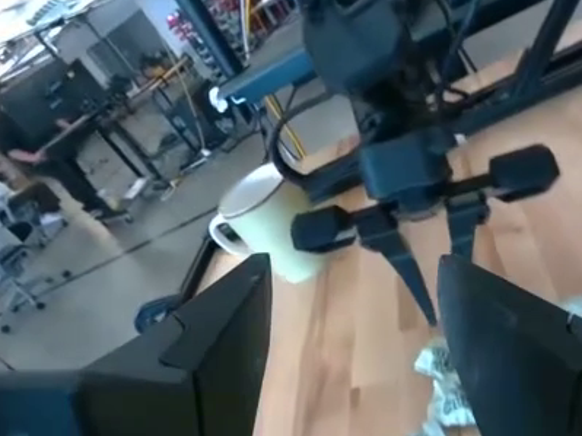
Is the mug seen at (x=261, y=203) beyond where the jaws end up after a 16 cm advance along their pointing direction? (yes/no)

Yes.

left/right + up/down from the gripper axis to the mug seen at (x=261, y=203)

Left 6.5 cm; down 12.3 cm.

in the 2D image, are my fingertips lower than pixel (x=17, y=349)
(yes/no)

No.

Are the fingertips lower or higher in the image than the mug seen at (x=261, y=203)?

Lower.

